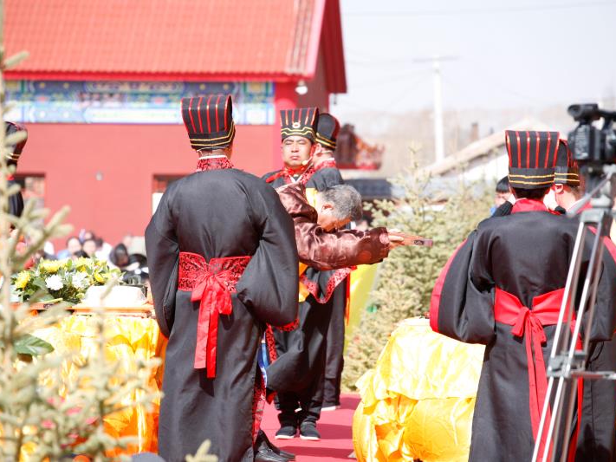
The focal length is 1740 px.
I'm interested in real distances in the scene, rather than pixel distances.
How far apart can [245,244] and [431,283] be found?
893cm

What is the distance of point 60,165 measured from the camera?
30970mm

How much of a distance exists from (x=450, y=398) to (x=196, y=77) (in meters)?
21.4

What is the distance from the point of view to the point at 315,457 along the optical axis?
402 inches

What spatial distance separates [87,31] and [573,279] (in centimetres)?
2634

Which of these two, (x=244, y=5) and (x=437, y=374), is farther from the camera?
(x=244, y=5)

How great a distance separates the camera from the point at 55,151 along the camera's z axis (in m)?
30.7

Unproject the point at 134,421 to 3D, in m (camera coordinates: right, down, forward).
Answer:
(-0.85, 0.93, 8.52)

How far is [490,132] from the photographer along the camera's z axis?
56.4 meters

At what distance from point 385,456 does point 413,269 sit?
769cm

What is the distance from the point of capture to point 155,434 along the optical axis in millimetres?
8816

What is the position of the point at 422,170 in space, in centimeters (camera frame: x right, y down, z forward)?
(113, -60, 1713)

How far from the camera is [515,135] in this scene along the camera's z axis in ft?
25.0

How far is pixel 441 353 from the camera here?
28.9 ft

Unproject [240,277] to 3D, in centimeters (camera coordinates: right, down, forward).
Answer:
(-31, 21, 785)

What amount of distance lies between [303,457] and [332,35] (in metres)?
29.4

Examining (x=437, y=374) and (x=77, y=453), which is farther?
(x=437, y=374)

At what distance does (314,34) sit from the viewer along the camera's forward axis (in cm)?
2980

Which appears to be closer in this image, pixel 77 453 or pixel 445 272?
pixel 77 453

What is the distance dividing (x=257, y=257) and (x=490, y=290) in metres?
1.08

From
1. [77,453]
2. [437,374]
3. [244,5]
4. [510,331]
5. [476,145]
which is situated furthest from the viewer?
[476,145]

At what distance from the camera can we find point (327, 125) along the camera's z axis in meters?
12.9

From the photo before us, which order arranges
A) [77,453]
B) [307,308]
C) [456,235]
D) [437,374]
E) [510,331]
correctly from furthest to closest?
[456,235], [307,308], [437,374], [510,331], [77,453]
